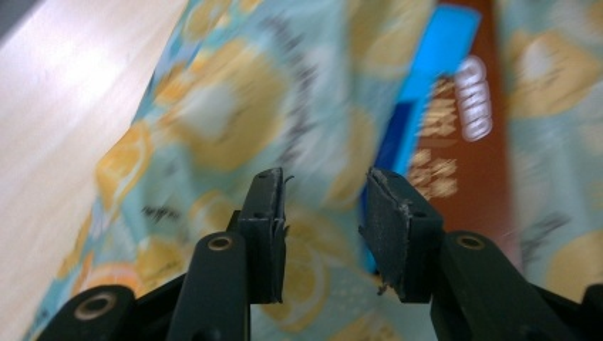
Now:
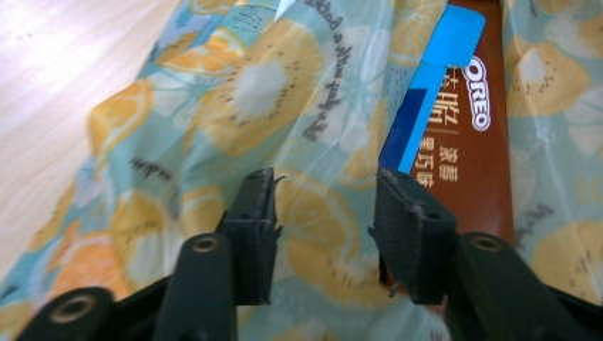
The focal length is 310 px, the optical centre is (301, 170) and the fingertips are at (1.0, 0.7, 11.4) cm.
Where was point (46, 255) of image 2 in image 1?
[69, 283]
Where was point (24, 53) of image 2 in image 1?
[49, 89]
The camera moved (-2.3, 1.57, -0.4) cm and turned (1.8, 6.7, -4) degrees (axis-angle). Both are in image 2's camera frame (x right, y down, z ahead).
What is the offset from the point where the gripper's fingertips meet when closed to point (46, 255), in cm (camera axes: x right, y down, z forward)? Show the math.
Match in image 1: (69, 283)
Lens distortion: small
Corrected for the turn = (69, 283) rotated by (-1.8, -6.7, 4) degrees = (-6, 287)
Parallax in x = -6 - 46 = -52 px
Pixels from centre = -6 - 301 = -307 px
Depth = (focal length * move right - pixels from centre * move ahead) / parallax = (310 * (-2.3) - (-307) * (-0.4)) / (-52) = (-713 - 122.8) / (-52) = -835.8 / (-52) = 16.1 cm
Right of the camera ~ -13.4 cm
Down from the camera ~ 4.4 cm
Offset = (right, down, depth) - fingertips = (-13.4, 4.4, 16.1) - (1.0, 0.7, 11.4) = (-14.4, 3.7, 4.7) cm
Between the fingers? no
